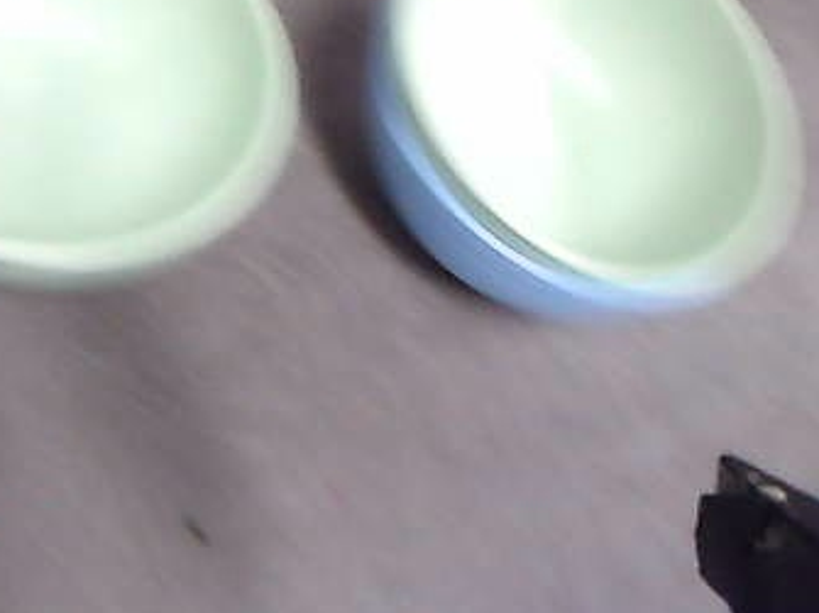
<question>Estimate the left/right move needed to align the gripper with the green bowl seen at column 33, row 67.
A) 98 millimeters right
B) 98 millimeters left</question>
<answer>B</answer>
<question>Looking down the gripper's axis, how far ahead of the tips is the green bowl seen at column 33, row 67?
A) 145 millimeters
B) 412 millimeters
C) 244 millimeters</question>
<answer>C</answer>
